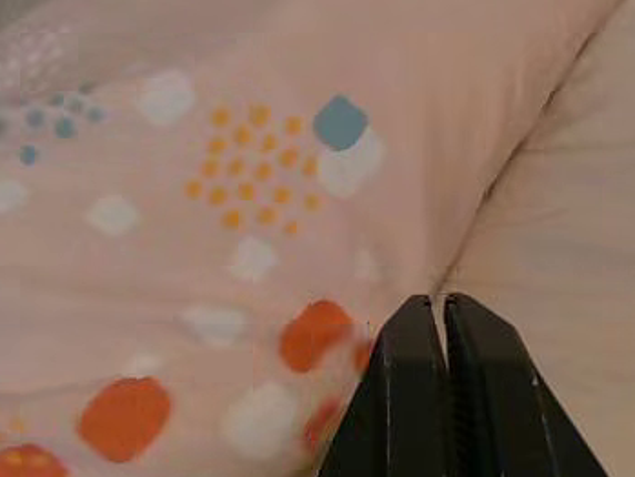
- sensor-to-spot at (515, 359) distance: 8 cm.
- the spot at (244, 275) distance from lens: 30 cm.
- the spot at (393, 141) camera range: 33 cm.
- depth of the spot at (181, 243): 30 cm.
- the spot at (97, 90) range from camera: 33 cm.
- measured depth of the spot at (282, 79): 34 cm.
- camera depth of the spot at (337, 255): 31 cm.
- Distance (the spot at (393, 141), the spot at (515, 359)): 26 cm.
